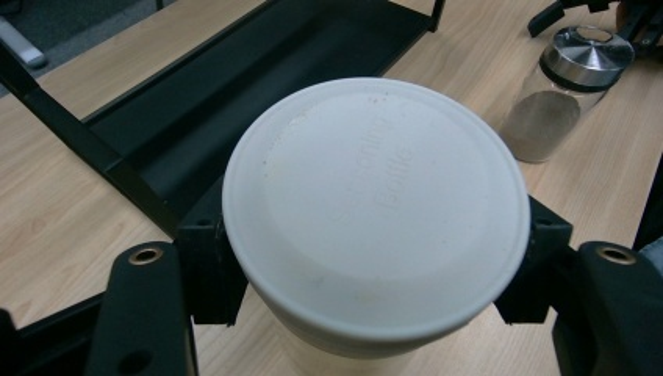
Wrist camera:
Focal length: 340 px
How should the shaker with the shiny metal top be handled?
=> Grip it gently around its clear body and keep it upright so nothing spills.
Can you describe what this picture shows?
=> A black gripper holds a container with a round white lid above a wooden table, with a black rack or tray and a metal-topped shaker behind it.
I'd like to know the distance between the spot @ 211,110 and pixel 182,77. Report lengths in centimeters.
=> Approximately 7.3 cm.
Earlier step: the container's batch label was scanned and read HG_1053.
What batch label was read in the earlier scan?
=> The batch label was read as HG_1053.
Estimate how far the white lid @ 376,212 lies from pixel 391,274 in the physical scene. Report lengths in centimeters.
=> Somewhere around 1.4 cm.
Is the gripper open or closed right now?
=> Closed around an object
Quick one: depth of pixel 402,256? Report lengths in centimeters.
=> It's roughly 7.0 cm from the lens.
